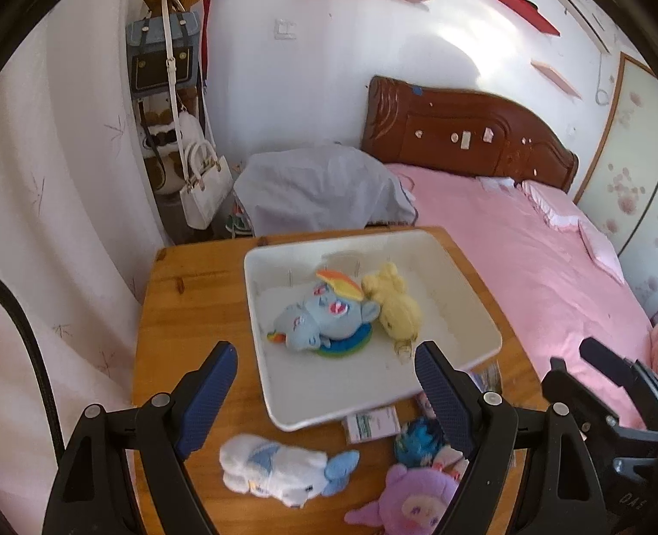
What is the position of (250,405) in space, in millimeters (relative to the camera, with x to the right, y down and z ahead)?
(-97, 170, 287)

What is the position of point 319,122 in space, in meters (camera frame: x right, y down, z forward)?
(-0.034, -0.541, 0.886)

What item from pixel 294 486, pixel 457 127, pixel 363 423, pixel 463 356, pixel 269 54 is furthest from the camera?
pixel 457 127

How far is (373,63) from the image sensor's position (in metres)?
0.746

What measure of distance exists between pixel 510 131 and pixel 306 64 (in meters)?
0.987

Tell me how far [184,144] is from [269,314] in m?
0.502

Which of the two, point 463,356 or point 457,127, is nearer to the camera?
point 463,356

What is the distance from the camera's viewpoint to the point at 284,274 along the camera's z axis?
0.405 m

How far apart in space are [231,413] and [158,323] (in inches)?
6.95

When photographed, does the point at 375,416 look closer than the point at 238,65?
Yes

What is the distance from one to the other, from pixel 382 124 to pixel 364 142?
4.17 inches

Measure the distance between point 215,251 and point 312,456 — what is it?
373mm

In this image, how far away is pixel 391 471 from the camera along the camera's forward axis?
214 mm

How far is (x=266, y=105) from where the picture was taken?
792mm

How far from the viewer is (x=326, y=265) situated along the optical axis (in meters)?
0.420

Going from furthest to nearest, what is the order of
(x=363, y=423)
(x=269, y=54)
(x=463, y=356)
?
1. (x=269, y=54)
2. (x=463, y=356)
3. (x=363, y=423)

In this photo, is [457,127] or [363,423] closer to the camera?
[363,423]

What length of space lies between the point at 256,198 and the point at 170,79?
1.310ft

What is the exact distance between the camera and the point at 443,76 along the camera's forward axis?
798 millimetres

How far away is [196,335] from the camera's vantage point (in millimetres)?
331

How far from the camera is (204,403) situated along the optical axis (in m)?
0.072

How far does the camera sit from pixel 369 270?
0.451 metres

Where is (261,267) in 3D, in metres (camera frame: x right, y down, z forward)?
(-0.098, 0.000, 0.381)
